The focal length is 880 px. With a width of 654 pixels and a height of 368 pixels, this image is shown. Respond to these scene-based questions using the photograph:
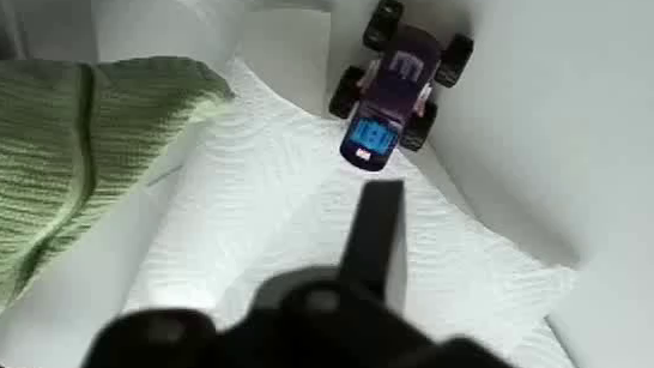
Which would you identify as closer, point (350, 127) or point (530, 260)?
point (350, 127)

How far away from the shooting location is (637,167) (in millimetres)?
460

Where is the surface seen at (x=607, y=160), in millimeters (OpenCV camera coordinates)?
(152, -12, 462)

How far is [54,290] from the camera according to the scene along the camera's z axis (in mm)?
568

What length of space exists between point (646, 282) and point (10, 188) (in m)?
0.342

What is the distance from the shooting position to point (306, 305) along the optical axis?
117 millimetres

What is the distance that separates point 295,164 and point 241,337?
0.338 m

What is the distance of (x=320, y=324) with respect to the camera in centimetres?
11.3

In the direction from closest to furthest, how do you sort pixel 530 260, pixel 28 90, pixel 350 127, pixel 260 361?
pixel 260 361 → pixel 28 90 → pixel 350 127 → pixel 530 260

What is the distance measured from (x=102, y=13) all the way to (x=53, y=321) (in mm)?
198

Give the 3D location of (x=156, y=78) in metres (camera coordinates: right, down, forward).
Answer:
(-0.059, -0.038, 0.325)

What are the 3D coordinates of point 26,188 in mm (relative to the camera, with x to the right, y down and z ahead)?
(-92, 1, 298)

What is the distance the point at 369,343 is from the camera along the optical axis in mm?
108

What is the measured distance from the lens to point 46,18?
1.296 ft

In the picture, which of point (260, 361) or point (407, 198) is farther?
point (407, 198)

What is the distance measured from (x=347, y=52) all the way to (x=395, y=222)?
340 mm

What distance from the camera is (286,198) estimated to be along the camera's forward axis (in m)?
0.476

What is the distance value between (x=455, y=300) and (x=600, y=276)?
0.279 feet

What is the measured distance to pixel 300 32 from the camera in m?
0.453

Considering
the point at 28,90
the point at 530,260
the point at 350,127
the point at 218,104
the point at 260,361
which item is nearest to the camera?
the point at 260,361

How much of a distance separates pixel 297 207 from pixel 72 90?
18.8cm

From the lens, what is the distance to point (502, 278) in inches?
18.95

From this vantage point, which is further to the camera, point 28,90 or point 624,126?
point 624,126
